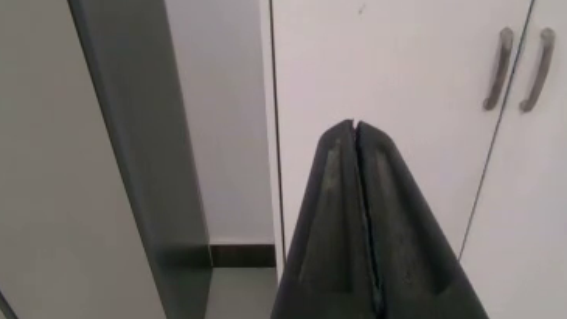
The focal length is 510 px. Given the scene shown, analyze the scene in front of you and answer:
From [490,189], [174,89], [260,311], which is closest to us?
[490,189]

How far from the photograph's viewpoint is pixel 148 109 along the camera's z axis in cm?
70.0

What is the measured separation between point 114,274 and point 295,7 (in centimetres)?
48.9

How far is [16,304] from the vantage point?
0.825 metres

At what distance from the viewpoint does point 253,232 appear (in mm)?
1119

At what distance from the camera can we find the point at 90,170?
24.81 inches

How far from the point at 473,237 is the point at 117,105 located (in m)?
0.485

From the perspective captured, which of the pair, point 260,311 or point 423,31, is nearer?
point 423,31

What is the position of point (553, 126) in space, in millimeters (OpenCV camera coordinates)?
(304, -37, 567)

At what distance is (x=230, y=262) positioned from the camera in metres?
1.166

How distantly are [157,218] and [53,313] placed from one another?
0.857 ft

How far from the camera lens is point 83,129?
1.936ft

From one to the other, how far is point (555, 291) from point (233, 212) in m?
0.611

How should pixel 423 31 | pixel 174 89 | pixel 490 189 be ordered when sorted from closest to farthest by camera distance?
1. pixel 423 31
2. pixel 490 189
3. pixel 174 89

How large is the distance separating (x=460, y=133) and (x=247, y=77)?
1.320 feet

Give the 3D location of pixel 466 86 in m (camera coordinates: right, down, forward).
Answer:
(0.193, -0.077, 0.538)

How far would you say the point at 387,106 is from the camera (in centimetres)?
55.8

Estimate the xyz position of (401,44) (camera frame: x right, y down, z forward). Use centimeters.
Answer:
(11.7, -11.4, 50.9)

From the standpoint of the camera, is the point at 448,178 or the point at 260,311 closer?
the point at 448,178

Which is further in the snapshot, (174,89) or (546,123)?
(174,89)

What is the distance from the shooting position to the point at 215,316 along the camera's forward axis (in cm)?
108.2

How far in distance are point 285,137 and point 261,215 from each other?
514 millimetres

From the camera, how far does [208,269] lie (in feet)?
3.685
